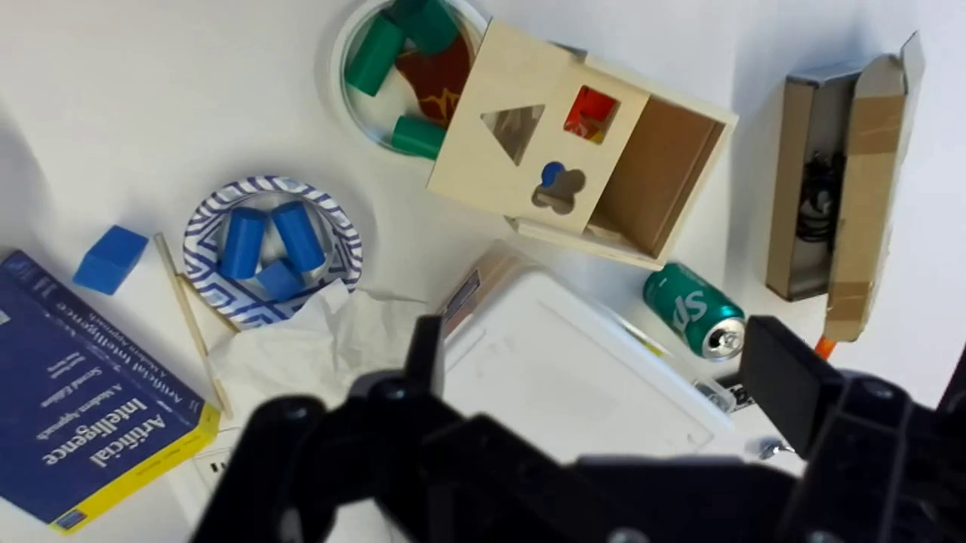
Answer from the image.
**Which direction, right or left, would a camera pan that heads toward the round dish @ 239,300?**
Left.

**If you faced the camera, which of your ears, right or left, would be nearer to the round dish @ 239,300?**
Right.

